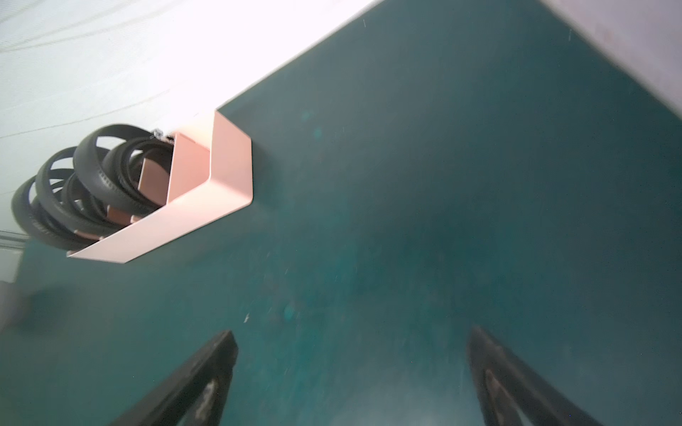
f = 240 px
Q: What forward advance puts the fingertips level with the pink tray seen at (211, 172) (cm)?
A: 22.1
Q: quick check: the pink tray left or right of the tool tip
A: left
